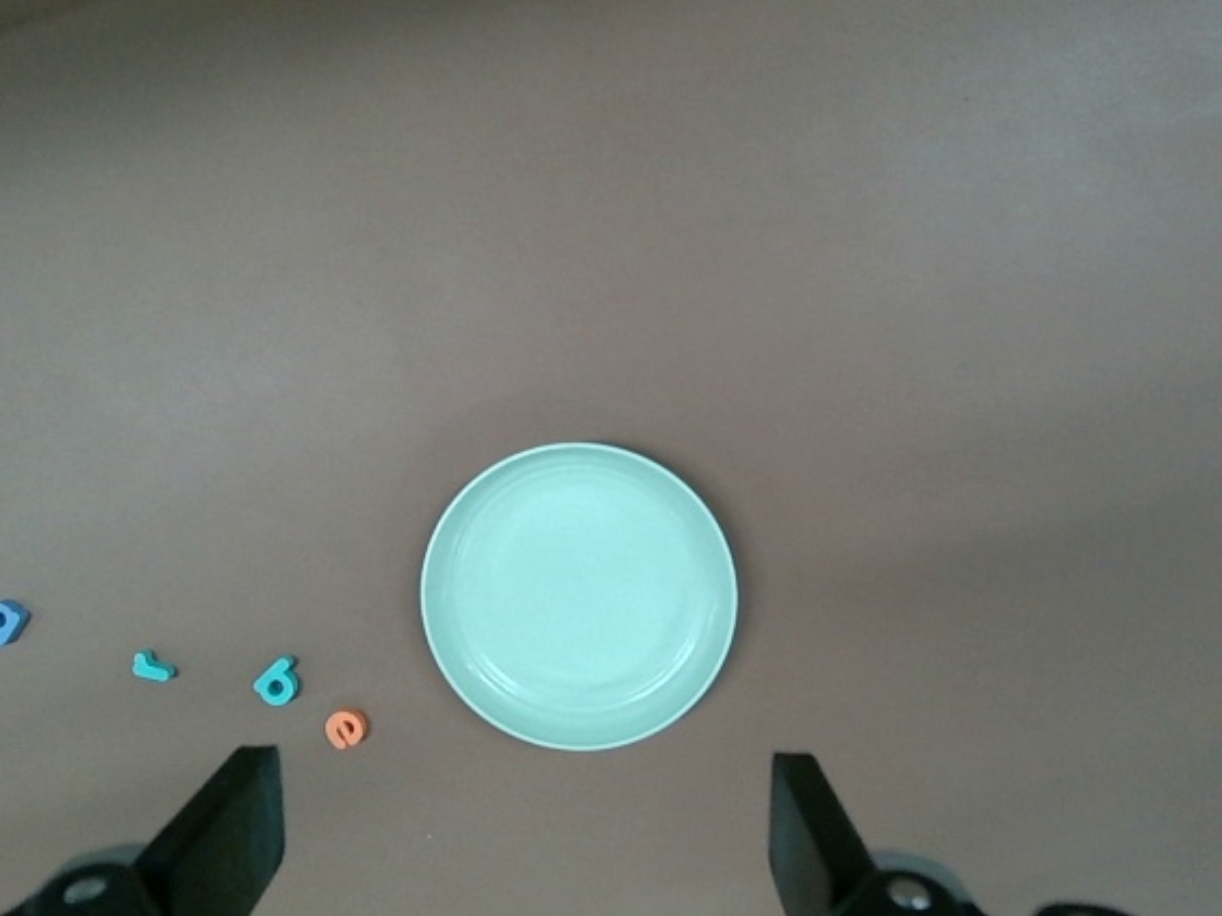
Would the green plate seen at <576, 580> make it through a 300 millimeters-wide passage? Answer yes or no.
yes

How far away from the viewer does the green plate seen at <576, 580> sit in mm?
Estimated at 545 millimeters.

